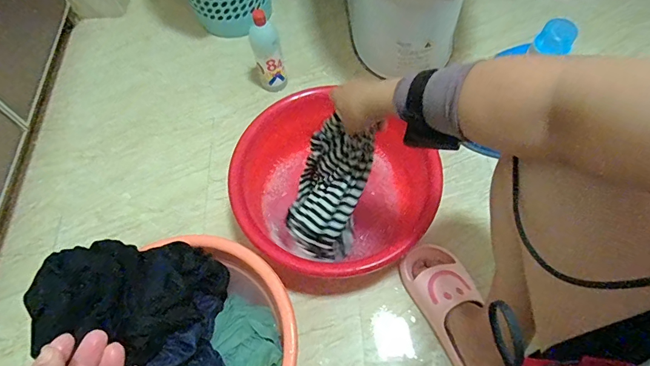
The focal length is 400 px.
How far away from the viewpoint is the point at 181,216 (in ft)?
2.662

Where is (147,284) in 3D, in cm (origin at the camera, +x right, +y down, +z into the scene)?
(-24.1, 13.9, 55.1)

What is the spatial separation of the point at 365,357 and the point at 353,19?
2.450 feet

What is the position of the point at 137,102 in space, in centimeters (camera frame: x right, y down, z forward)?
(-42.7, -18.3, 92.9)

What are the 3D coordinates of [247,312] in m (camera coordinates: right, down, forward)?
(-0.119, 0.201, 0.621)

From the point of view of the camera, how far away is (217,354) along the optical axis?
1.860ft

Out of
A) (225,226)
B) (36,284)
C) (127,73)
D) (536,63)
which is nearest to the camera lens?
(536,63)

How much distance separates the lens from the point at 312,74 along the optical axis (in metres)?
0.945

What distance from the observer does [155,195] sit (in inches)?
32.91

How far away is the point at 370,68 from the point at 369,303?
53.4 cm

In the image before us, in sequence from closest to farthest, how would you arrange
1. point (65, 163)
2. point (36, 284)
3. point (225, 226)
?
point (36, 284) < point (225, 226) < point (65, 163)

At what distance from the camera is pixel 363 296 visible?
28.31 inches

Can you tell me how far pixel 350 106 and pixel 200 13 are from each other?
59.0cm

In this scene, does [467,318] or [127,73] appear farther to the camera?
[127,73]

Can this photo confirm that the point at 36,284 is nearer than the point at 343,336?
Yes

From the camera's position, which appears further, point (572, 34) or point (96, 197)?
point (96, 197)

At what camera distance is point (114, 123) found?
0.911m

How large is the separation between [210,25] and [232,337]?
2.432ft

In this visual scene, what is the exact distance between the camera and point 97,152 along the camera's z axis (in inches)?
34.72

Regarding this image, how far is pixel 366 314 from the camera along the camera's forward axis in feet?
2.327

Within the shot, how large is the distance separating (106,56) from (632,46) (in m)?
1.295

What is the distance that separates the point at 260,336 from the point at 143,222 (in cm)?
37.3

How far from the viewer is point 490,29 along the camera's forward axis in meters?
1.009
